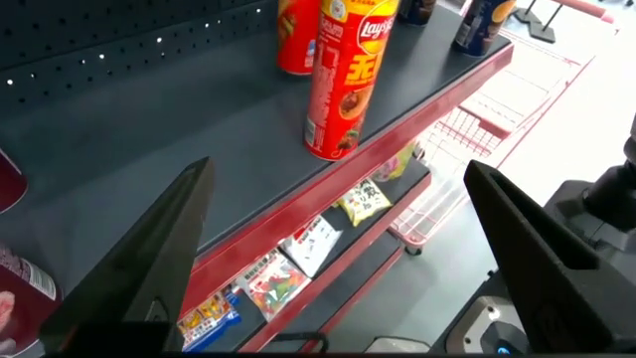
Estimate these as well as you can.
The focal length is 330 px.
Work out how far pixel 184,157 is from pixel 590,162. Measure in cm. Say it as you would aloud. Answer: Two hundred thirty-one centimetres
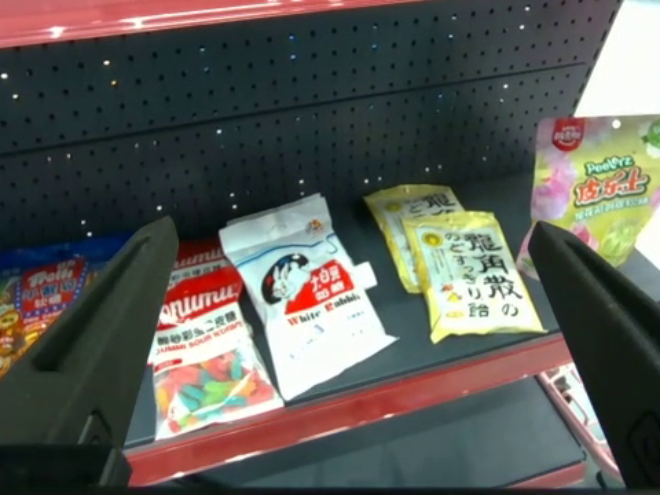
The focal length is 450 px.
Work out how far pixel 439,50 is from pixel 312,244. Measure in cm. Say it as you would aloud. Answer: Twenty-eight centimetres
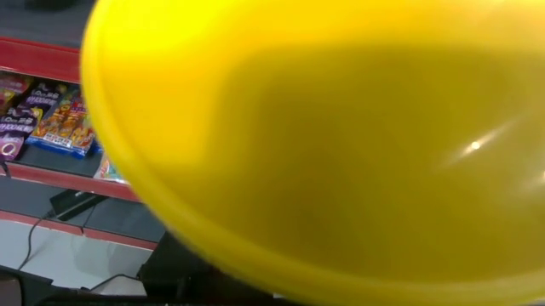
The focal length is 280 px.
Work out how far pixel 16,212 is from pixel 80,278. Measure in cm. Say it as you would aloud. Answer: Thirty-five centimetres
